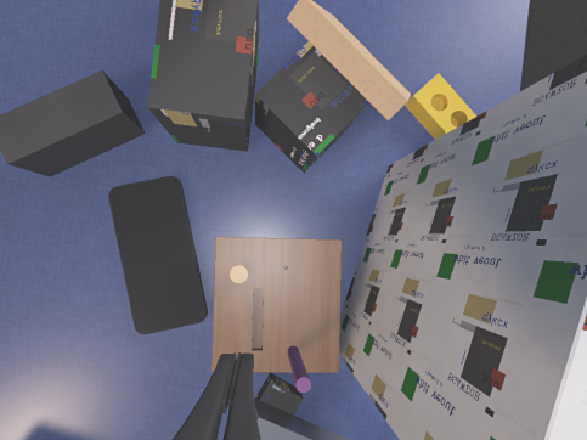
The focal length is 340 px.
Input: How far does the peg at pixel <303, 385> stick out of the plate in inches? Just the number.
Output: 3
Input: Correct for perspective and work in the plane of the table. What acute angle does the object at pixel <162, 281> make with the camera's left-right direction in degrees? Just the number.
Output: 78
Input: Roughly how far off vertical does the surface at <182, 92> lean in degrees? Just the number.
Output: 90
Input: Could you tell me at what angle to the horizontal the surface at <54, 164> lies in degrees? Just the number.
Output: 90
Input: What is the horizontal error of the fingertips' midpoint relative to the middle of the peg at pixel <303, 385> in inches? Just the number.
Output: 2
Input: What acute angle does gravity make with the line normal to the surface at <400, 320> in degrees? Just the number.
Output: 90
